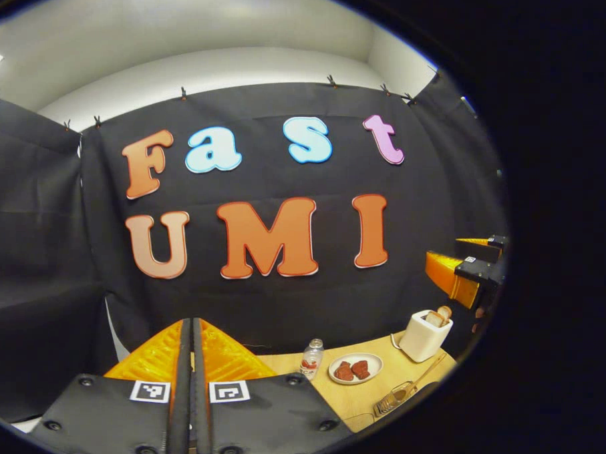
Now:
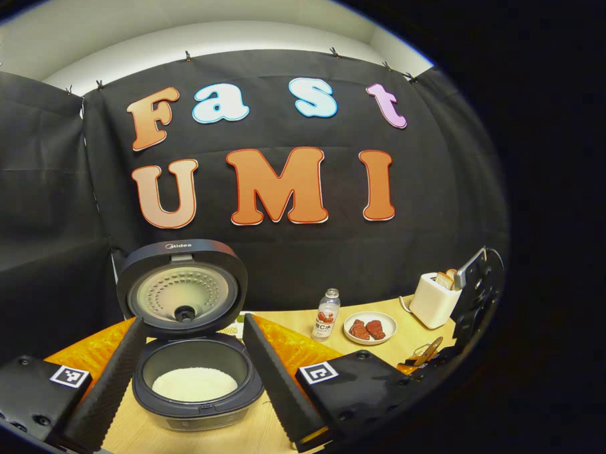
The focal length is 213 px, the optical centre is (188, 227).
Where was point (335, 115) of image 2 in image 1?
[329, 158]
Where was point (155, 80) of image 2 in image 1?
[150, 120]
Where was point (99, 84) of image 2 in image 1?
[97, 120]
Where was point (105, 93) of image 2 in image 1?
[102, 131]
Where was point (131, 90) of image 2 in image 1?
[127, 130]
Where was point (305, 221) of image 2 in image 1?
[294, 274]
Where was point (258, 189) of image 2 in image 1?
[248, 244]
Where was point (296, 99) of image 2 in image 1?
[290, 143]
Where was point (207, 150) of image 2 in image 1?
[199, 202]
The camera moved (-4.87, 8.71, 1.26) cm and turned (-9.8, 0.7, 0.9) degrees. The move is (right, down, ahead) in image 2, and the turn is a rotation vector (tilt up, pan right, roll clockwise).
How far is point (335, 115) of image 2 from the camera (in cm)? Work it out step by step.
Match in image 1: (329, 158)
Lens distortion: too large to triangulate
Depth ≈ 55.6 cm
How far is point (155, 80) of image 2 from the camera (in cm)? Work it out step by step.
Match in image 1: (150, 120)
Lens distortion: too large to triangulate
Depth ≈ 82.8 cm
